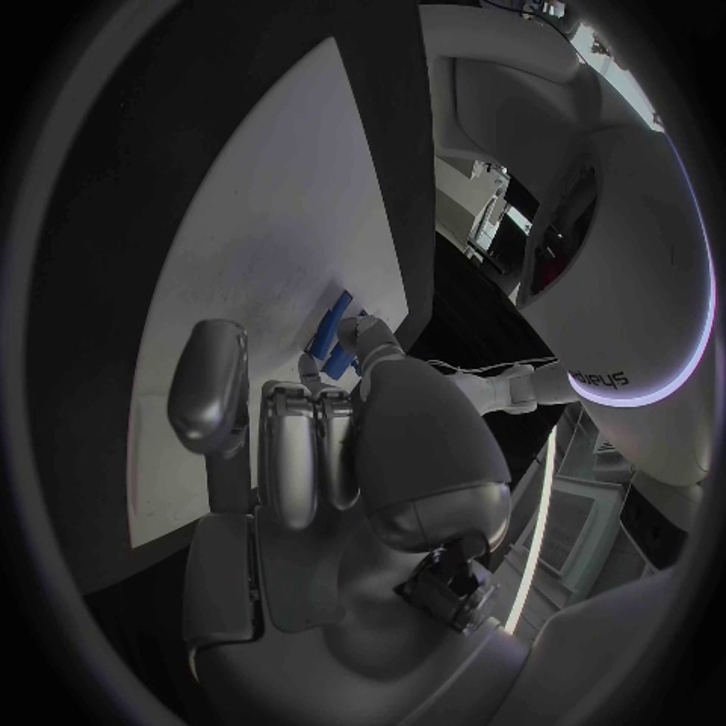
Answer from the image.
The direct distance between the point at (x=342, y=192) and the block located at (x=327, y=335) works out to 9 centimetres.
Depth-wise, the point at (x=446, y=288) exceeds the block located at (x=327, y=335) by 118 centimetres.
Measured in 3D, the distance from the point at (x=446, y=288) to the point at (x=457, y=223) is 40 centimetres.
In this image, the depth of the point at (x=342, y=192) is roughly 11 centimetres.
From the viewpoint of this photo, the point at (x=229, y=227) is 7 centimetres away.
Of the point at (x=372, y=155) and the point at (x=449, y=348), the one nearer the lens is the point at (x=372, y=155).
